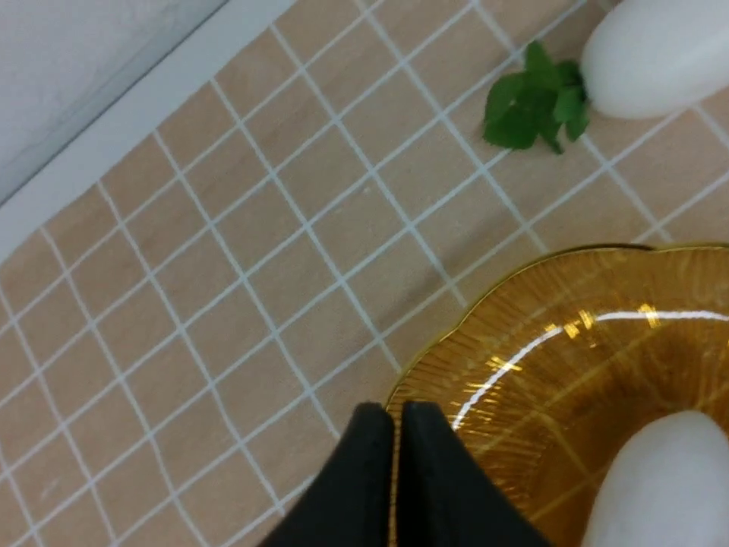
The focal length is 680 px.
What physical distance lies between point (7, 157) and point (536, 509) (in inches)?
14.19

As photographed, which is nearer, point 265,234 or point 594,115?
point 594,115

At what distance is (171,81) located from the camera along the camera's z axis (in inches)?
16.76

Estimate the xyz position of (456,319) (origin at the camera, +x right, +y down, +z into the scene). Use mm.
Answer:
(46, 23, 346)

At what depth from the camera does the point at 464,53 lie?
36.1 centimetres

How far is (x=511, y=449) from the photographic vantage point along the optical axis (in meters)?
0.319

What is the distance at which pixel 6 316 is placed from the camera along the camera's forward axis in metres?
0.450

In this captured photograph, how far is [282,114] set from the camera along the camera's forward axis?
0.397 m

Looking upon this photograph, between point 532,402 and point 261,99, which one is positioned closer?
point 532,402

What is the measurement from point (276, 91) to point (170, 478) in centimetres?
23.0

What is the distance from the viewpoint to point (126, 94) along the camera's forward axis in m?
0.430

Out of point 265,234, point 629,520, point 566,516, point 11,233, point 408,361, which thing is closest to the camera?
point 629,520

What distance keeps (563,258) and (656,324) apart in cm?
5.1

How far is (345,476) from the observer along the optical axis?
0.290 feet

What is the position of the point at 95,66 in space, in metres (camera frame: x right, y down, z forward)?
(-0.154, -0.119, 0.401)

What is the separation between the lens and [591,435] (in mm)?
315

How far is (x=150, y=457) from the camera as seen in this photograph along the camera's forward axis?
1.307 feet

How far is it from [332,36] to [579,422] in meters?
0.246

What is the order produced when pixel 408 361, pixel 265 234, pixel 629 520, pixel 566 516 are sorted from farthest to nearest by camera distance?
pixel 265 234
pixel 408 361
pixel 566 516
pixel 629 520

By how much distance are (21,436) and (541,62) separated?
1.236 feet

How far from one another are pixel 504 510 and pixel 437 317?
0.271m

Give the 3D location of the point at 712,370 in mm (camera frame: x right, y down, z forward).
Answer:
(154, 43, 301)

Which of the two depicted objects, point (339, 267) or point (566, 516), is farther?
point (339, 267)
